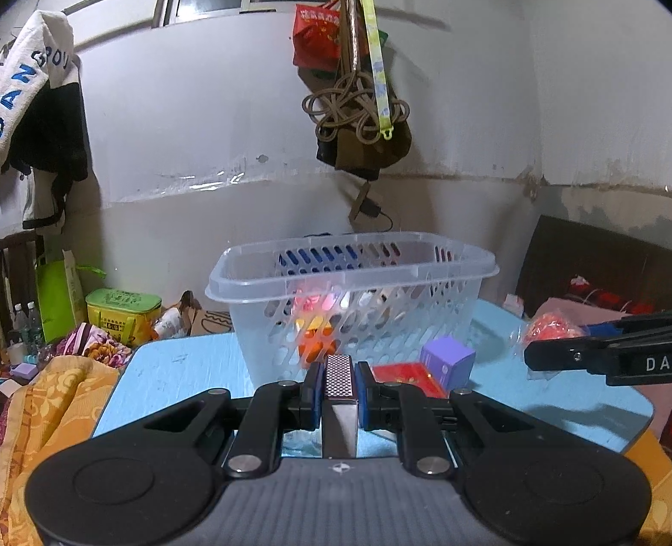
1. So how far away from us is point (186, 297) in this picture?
Somewhere near 1.029 metres.
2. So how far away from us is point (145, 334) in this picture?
Somewhere near 0.898 metres.
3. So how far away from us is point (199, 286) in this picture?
Somewhere near 1.043 metres.
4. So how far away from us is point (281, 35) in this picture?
Somewhere near 0.880 metres.
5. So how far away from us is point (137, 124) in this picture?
Somewhere near 0.863 metres.
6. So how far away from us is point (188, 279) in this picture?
Somewhere near 1.030 metres.
